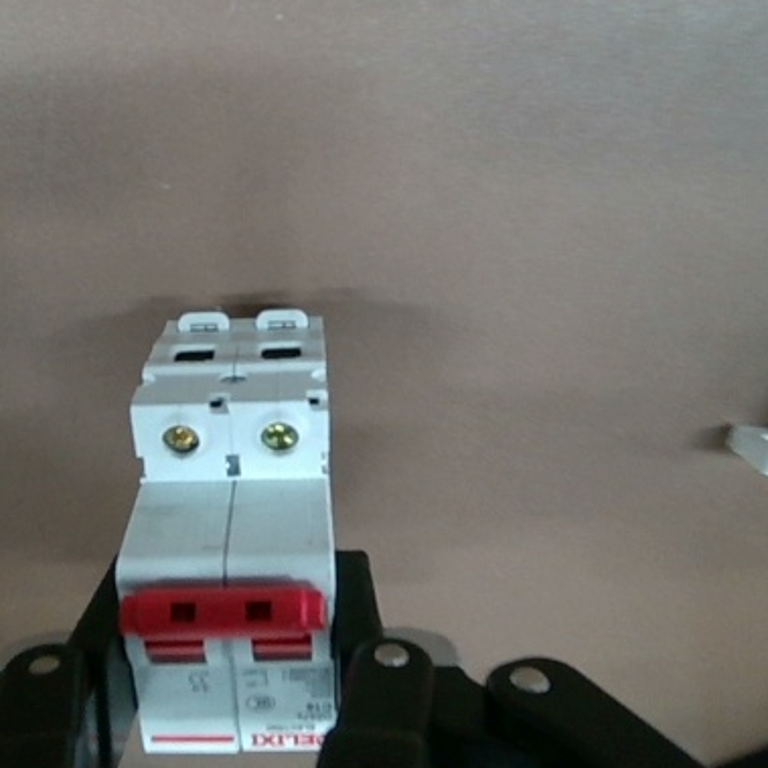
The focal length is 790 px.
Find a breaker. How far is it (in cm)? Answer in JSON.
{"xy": [225, 572], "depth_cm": 12.7}
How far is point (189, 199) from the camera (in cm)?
18.8
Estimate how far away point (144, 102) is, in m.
0.181
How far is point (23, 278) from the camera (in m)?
0.194
